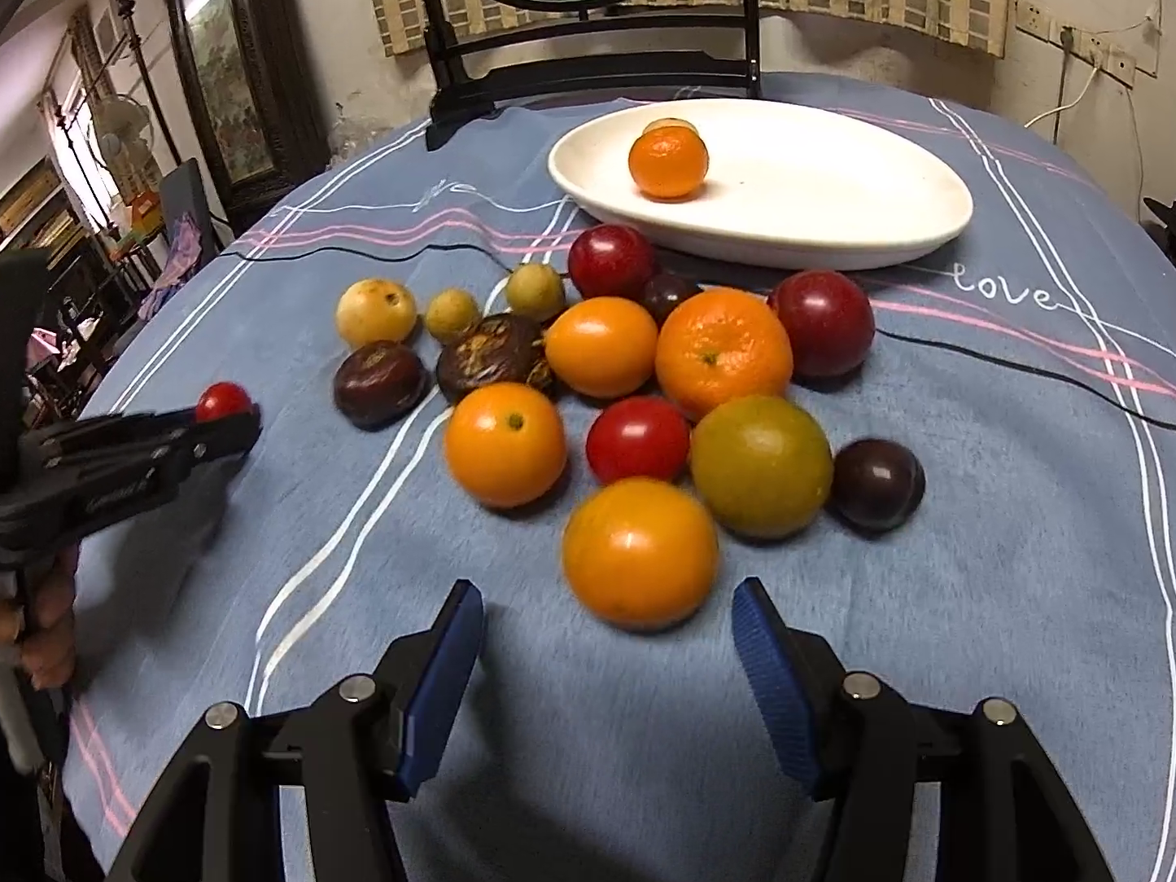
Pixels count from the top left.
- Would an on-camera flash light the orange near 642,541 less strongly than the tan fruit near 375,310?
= no
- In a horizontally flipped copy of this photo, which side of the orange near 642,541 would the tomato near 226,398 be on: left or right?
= right
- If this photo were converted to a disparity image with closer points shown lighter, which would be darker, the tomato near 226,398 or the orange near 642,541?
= the tomato
